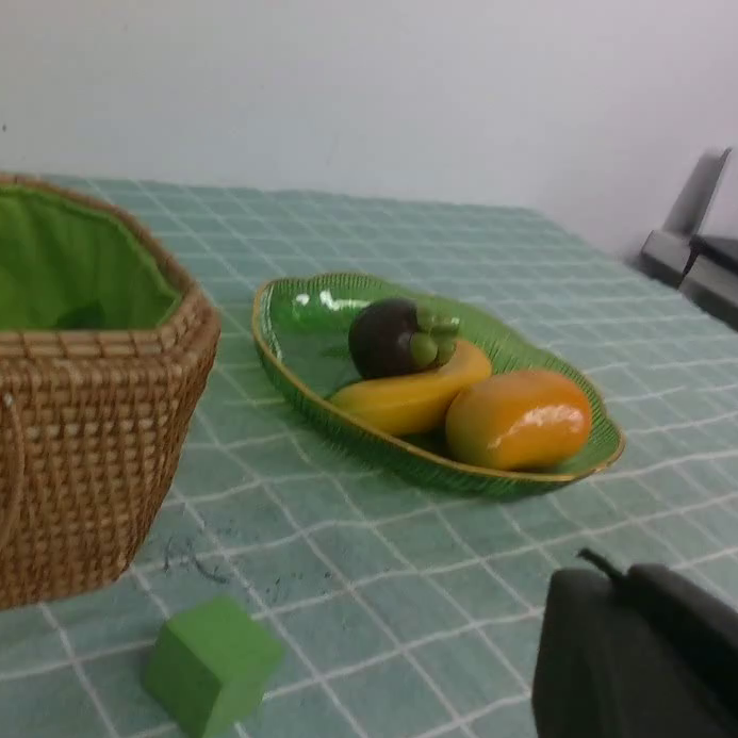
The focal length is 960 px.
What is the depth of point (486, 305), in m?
0.880
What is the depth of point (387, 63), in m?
0.958
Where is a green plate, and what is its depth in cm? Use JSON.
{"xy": [308, 307], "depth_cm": 68.8}
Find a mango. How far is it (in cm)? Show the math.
Location: (515, 429)
Edges: (445, 420), (591, 420)
Size in pixels = 591 - 445 = 146 px
Real size ≈ 9.2 cm
Distance from the camera = focal length × real size / size in pixels = 960 × 9.2 / 146 = 60.5 cm
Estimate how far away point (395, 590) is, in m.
0.499
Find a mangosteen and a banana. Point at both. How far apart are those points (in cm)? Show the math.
Mangosteen: pixel (403, 333), depth ≈ 61.8 cm
Banana: pixel (397, 403), depth ≈ 57.7 cm
Offset across the image ≈ 4.5 cm
Depth offset = 61.8 - 57.7 = 4.1 cm
Distance = √(offset across the image² + depth offset²) = √(4.5² + 4.1²) = 6.1 cm
